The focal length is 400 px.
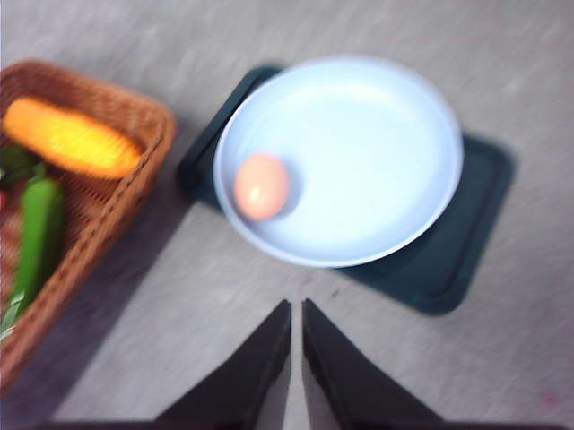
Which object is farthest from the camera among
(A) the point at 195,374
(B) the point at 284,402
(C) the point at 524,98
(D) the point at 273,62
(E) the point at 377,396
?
(D) the point at 273,62

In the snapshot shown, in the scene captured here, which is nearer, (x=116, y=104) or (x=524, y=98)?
(x=116, y=104)

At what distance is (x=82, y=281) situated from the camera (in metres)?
0.33

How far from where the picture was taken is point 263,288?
32.3cm

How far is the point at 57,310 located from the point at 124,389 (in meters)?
0.07

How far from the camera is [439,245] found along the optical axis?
322mm

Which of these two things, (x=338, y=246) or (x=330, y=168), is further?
(x=330, y=168)

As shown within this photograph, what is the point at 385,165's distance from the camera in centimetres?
34.9

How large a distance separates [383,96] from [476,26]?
15.3cm

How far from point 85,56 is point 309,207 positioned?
12.65 inches

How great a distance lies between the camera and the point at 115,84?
0.43 m

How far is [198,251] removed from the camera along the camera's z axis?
0.34 meters

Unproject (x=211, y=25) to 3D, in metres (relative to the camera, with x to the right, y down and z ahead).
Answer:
(-0.095, -0.214, 0.462)

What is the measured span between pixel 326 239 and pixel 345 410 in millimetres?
261

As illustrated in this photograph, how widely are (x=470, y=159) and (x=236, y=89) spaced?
9.11 inches

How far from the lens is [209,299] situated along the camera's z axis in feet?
1.06

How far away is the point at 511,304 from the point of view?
302 mm

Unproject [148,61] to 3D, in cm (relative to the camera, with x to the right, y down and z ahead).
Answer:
(-16.0, -16.7, 44.6)

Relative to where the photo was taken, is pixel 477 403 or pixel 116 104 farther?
pixel 116 104

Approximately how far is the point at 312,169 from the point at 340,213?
0.161 feet

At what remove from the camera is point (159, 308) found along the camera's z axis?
1.058 ft

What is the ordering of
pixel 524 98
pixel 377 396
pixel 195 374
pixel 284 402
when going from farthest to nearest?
pixel 524 98 → pixel 195 374 → pixel 284 402 → pixel 377 396

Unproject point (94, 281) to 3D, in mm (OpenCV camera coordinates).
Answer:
(-165, 56, 337)
